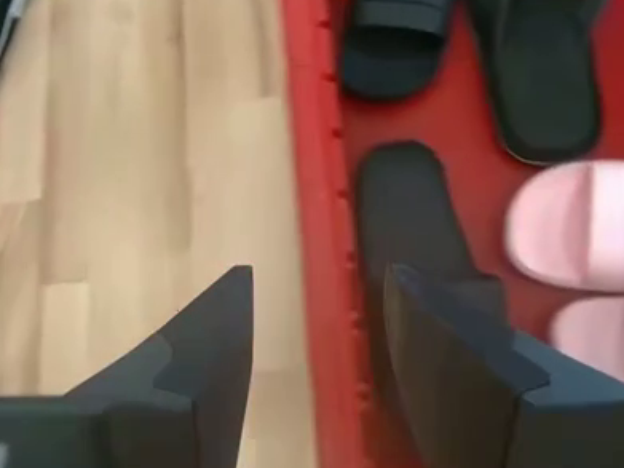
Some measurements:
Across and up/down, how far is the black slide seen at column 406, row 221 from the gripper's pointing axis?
8.9 cm to the right, then 10.6 cm down
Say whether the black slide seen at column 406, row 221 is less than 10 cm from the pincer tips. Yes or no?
No
